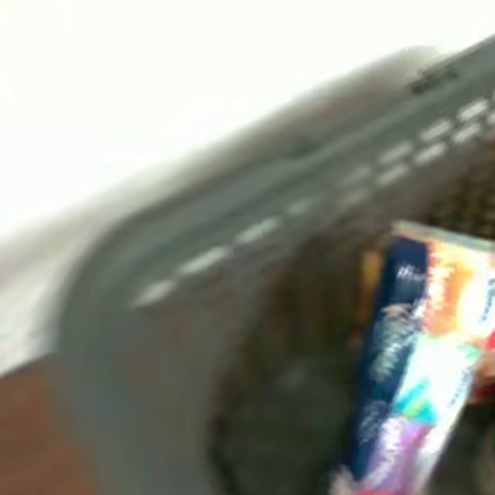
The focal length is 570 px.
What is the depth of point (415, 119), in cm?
36.7
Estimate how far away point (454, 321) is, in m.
0.36
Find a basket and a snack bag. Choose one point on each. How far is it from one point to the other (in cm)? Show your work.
Basket: at (206, 323), depth ~ 37.5 cm
Snack bag: at (447, 276), depth ~ 36.4 cm
Difference across the image ~ 16.0 cm
Depth difference = 37.5 - 36.4 = 1.1 cm
Straight-line distance = sqrt(difference across the image**2 + depth difference**2) = sqrt(16.0**2 + 1.1**2) = 16.0 cm
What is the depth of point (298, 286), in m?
0.42
